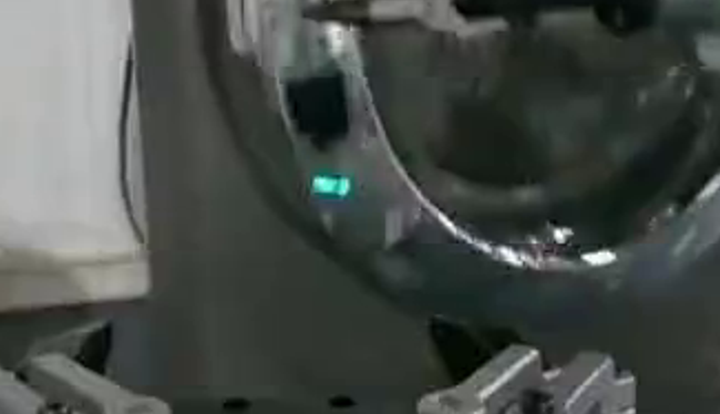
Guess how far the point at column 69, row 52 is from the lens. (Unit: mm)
It's about 1132 mm away.

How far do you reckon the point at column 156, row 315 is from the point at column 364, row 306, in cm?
~17.6 cm

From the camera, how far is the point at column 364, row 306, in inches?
The depth is 25.1 in.

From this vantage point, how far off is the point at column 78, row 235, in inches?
Looks like 48.0 in.

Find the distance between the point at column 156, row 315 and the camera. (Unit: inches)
The camera is 23.0 in from the point at column 156, row 315.

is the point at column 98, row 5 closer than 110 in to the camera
yes

